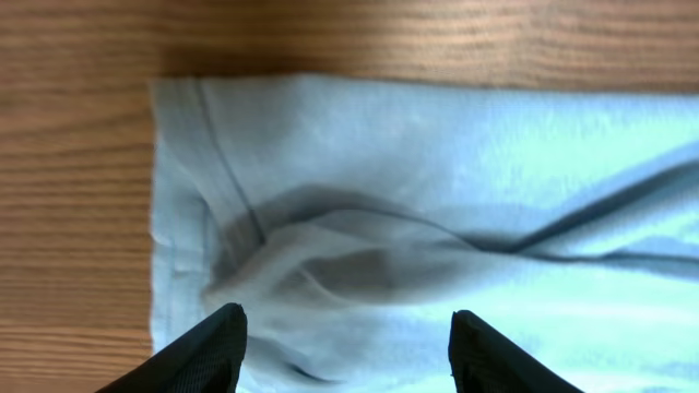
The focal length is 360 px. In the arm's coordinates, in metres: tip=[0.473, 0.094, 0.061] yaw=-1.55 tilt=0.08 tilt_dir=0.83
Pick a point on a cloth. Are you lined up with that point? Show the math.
Cloth: at (375, 205)
Where the gripper would land: (356, 222)
Gap right in the picture ~ 0.008 m
Gap up in the picture ~ 0.006 m
Picture right, in the arm's axes = (cos(yaw), sin(yaw)) = (cos(-1.55), sin(-1.55)) = (0.021, -1.000)
Picture up, in the arm's axes = (-sin(yaw), cos(yaw)) = (1.000, 0.021)
Move = gap right * picture right + gap up * picture up = 0.008 * (0.021, -1.000) + 0.006 * (1.000, 0.021) = (0.006, -0.008) m
New position = tip + move = (0.473, 0.094) + (0.006, -0.008) = (0.479, 0.086) m
Length of the move = sqrt(0.006**2 + (-0.008)**2) = 0.010 m
Lined up (within 0.02 m)? 0.010 < 0.02, so yes
